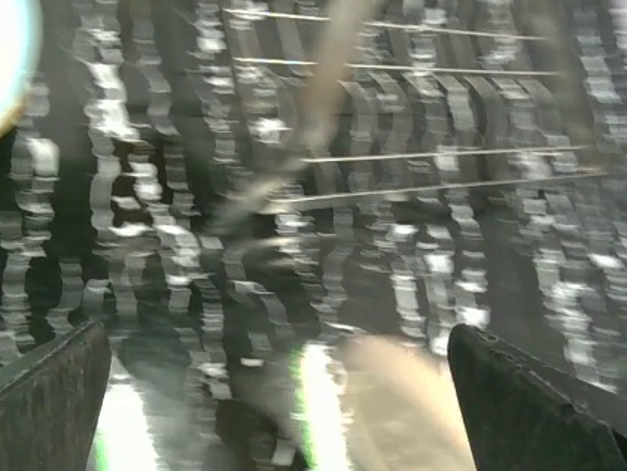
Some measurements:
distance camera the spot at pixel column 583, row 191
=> about 67.8 cm
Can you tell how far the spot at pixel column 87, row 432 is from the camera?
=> about 12.8 cm
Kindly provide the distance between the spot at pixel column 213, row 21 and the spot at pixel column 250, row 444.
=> about 34.5 cm
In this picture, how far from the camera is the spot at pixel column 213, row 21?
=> about 49.5 cm
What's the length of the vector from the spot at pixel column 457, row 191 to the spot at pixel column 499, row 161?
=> about 7.4 cm
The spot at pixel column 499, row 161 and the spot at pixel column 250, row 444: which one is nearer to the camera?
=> the spot at pixel column 250, row 444
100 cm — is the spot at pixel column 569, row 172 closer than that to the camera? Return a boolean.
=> true
